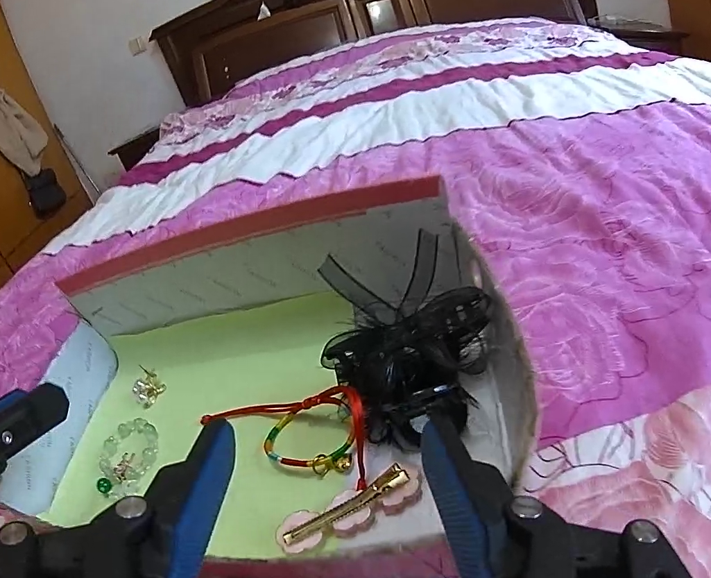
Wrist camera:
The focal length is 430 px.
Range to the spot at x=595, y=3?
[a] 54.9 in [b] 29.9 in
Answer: [a]
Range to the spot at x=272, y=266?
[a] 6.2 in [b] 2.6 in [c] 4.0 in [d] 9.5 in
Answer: [d]
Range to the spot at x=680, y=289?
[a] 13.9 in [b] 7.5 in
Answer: [b]
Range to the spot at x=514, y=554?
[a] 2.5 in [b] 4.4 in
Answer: [a]
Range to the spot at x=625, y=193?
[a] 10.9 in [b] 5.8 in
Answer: [a]
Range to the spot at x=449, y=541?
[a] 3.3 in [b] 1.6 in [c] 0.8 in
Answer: [a]
